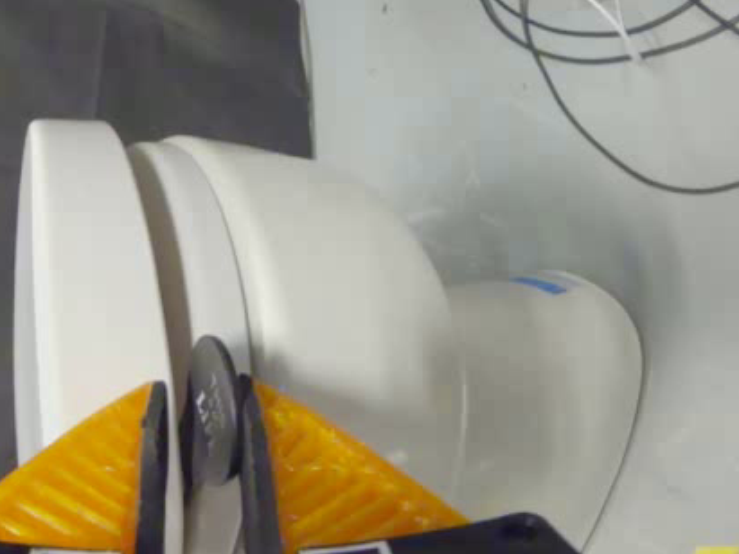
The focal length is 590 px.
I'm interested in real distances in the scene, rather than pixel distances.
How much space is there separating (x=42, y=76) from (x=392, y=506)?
2.520 ft

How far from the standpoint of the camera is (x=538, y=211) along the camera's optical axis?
0.495m

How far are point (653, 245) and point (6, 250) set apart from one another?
0.656m

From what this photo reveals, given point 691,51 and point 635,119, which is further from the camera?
point 635,119

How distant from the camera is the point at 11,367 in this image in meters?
0.576

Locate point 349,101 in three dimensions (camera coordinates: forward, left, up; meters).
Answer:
(0.726, 0.020, 0.255)

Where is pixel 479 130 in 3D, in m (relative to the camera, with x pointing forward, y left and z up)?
(0.547, -0.110, 0.155)

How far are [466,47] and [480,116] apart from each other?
84 mm

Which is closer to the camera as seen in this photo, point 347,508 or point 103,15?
point 347,508

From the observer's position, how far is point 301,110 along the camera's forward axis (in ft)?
2.747

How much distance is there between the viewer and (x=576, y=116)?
45.2 centimetres

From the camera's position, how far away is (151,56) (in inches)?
28.64

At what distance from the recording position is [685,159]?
37.6cm

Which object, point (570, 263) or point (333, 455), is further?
point (570, 263)

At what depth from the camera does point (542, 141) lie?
0.485 metres

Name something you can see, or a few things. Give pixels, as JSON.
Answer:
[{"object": "lid", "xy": [69, 265]}]

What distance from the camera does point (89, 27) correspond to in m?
0.680

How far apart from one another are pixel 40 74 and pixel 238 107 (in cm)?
28.6
